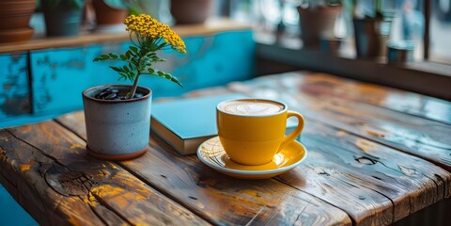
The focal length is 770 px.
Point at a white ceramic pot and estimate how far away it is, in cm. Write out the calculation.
Position in the image: (117, 123)
Endpoints: (115, 85), (119, 159)
Apparent size = √((119 - 115)² + (159 - 85)²) = 74 px
Actual size ≈ 10.7 cm
Distance = focal length · actual size / apparent size = 770 · 10.7 / 74 = 111.3 cm
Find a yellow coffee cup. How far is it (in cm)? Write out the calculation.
Position in the image: (255, 129)
Endpoints: (218, 130), (303, 128)
Apparent size = √((303 - 218)² + (130 - 128)²) = 85 px
Actual size ≈ 11.6 cm
Distance = focal length · actual size / apparent size = 770 · 11.6 / 85 = 105.1 cm
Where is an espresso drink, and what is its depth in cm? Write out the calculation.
Position in the image: (251, 107)
Endpoints: (218, 106), (284, 107)
Apparent size = √((284 - 218)² + (107 - 106)²) = 66 px
Actual size ≈ 9.3 cm
Distance = focal length · actual size / apparent size = 770 · 9.3 / 66 = 108.5 cm
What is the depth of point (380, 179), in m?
1.052
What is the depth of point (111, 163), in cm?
110.1
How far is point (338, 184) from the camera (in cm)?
103.9
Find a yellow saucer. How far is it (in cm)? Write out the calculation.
Position in the image: (250, 171)
Endpoints: (197, 156), (304, 158)
Apparent size = √((304 - 197)² + (158 - 156)²) = 107 px
Actual size ≈ 15.2 cm
Distance = focal length · actual size / apparent size = 770 · 15.2 / 107 = 109.4 cm
